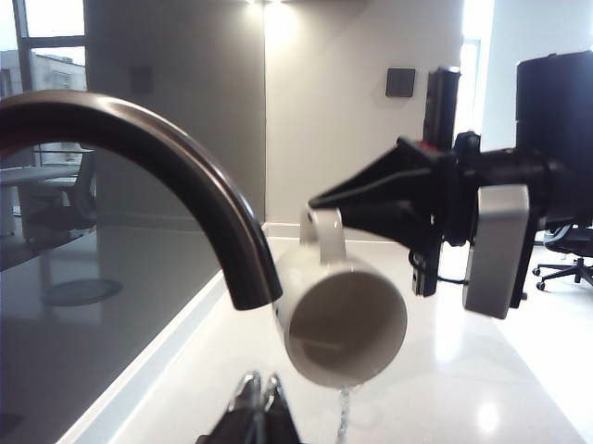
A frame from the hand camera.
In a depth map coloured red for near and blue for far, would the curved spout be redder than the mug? yes
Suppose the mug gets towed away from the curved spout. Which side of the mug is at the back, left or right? left
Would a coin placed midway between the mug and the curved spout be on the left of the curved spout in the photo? no
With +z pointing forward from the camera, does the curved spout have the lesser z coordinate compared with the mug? yes
